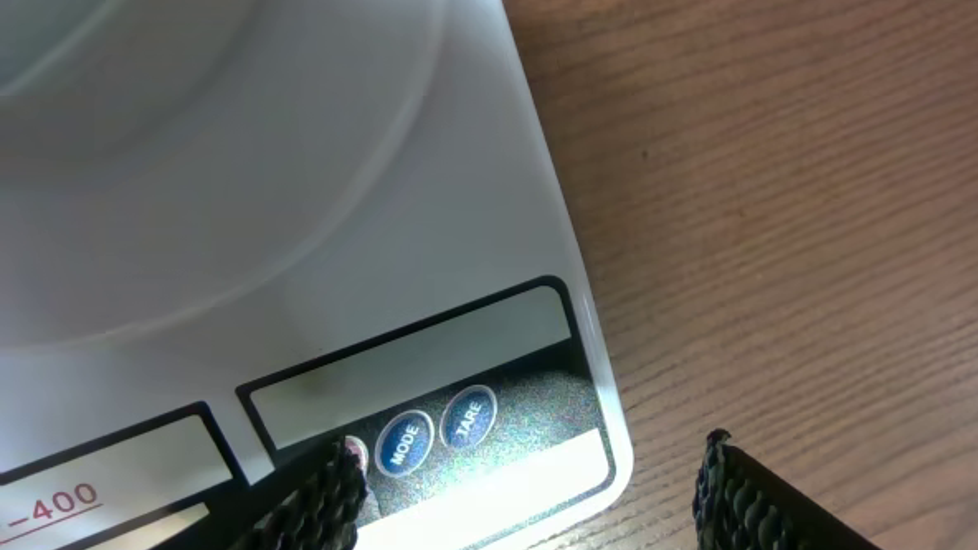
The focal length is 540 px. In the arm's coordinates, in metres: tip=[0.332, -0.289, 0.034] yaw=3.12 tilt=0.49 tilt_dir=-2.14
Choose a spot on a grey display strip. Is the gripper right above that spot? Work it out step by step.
Grey display strip: at (413, 362)
Going straight down, the gripper lands at: (500, 437)
Error right in the picture ≈ -0.019 m
Error up in the picture ≈ 0.019 m
Picture right, in the arm's axes = (cos(yaw), sin(yaw)) = (cos(3.12), sin(3.12)) = (-1.000, 0.022)
Picture up, in the arm's axes = (-sin(yaw), cos(yaw)) = (-0.022, -1.000)
Move = error right * picture right + error up * picture up = -0.019 * (-1.000, 0.022) + 0.019 * (-0.022, -1.000) = (0.019, -0.019) m
New position = tip + move = (0.332, -0.289) + (0.019, -0.019) = (0.351, -0.308) m
Distance to move = sqrt(0.019^2 + (-0.019)^2) = 0.027 m
Lined up (within 0.02 m)? 0.027 >= 0.02, so no
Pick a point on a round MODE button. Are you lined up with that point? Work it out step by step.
Round MODE button: at (405, 443)
Going straight down, the gripper lands at: (500, 437)
Error right in the picture ≈ -0.021 m
Error up in the picture ≈ 0.001 m
Picture right, in the arm's axes = (cos(yaw), sin(yaw)) = (cos(3.12), sin(3.12)) = (-1.000, 0.022)
Picture up, in the arm's axes = (-sin(yaw), cos(yaw)) = (-0.022, -1.000)
Move = error right * picture right + error up * picture up = -0.021 * (-1.000, 0.022) + 0.001 * (-0.022, -1.000) = (0.021, -0.001) m
New position = tip + move = (0.332, -0.289) + (0.021, -0.001) = (0.353, -0.290) m
Distance to move = sqrt(0.021^2 + (-0.001)^2) = 0.021 m
Lined up (within 0.02 m)? 0.021 >= 0.02, so no
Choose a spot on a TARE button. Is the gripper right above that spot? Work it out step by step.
TARE button: at (468, 418)
Going straight down, the gripper lands at: (500, 437)
Error right in the picture ≈ -0.007 m
Error up in the picture ≈ 0.005 m
Picture right, in the arm's axes = (cos(yaw), sin(yaw)) = (cos(3.12), sin(3.12)) = (-1.000, 0.022)
Picture up, in the arm's axes = (-sin(yaw), cos(yaw)) = (-0.022, -1.000)
Move = error right * picture right + error up * picture up = -0.007 * (-1.000, 0.022) + 0.005 * (-0.022, -1.000) = (0.007, -0.005) m
New position = tip + move = (0.332, -0.289) + (0.007, -0.005) = (0.339, -0.294) m
Distance to move = sqrt(0.007^2 + (-0.005)^2) = 0.009 m
Lined up (within 0.02 m)? 0.009 < 0.02, so yes
